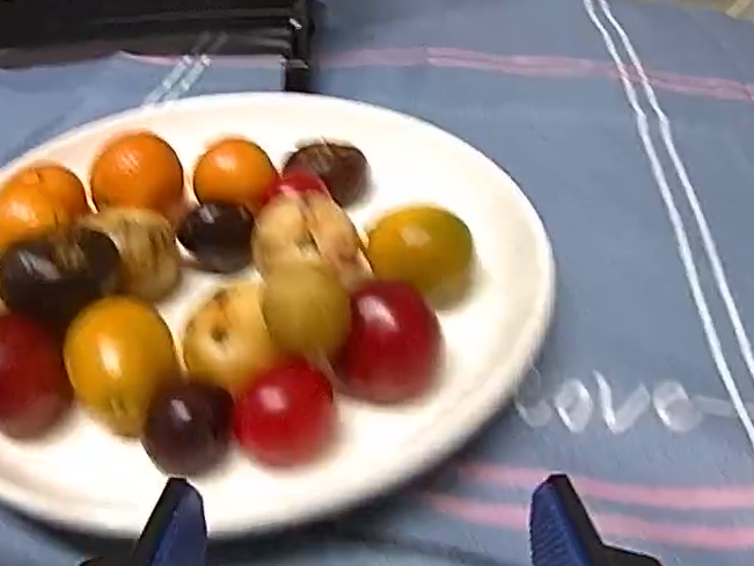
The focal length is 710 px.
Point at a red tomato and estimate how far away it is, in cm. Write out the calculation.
Position in the image: (287, 411)
Edges: (249, 454), (326, 376)
Apparent size = √((326 − 249)² + (454 − 376)²) = 110 px
Real size ≈ 3.2 cm
Distance from the camera = focal length × real size / apparent size = 710 × 3.2 / 110 = 20.7 cm
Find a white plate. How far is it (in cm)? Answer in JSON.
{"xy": [88, 478], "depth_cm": 21.1}
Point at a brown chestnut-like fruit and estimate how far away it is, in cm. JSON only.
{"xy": [49, 280], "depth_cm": 21.2}
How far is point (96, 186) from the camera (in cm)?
28.8
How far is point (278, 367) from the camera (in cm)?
20.9
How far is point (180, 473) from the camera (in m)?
0.206
